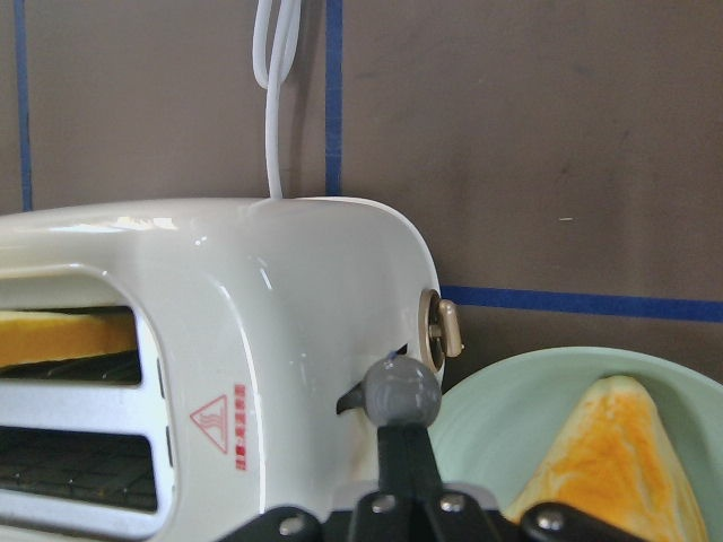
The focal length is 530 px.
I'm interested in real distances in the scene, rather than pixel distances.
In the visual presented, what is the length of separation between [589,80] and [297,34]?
0.522ft

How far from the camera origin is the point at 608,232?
256mm

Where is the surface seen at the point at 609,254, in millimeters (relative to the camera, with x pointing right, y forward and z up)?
(120, 257, 8)

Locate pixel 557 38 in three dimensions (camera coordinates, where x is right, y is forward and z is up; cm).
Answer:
(9.4, 25.5, 11.3)

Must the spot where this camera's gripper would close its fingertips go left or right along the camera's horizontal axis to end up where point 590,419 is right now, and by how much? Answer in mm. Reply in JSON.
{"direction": "right", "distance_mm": 92}

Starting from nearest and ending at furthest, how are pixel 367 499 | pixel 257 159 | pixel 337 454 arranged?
pixel 367 499
pixel 337 454
pixel 257 159

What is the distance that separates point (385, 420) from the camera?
15.4 cm

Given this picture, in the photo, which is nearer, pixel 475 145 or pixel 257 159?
pixel 475 145

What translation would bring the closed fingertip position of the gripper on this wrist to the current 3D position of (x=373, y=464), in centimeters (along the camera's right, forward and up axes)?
(-0.9, 0.8, -0.4)

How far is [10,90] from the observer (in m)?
0.383

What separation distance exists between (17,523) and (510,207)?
25.1 cm

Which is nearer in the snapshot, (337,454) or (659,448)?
(337,454)

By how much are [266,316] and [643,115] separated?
207mm

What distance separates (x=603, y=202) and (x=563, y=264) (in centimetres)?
3.6

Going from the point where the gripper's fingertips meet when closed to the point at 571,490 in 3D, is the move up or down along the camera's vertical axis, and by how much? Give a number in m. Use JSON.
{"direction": "down", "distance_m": 0.040}

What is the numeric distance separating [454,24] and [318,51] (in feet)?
0.255

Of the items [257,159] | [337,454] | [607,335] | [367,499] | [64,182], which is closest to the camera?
[367,499]

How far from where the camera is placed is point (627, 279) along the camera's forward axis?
10.06 inches

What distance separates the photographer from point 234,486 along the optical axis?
15.0 centimetres

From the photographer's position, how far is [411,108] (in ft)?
0.929

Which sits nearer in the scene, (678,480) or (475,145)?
(678,480)

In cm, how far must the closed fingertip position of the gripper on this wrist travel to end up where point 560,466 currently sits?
11.6

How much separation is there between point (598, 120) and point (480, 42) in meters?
0.071

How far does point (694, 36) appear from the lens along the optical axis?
236mm

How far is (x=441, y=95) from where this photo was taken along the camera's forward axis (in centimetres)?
27.7

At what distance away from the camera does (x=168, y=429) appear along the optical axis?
0.158 metres

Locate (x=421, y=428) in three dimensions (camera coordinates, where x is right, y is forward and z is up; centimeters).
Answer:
(1.7, 15.6, -4.7)
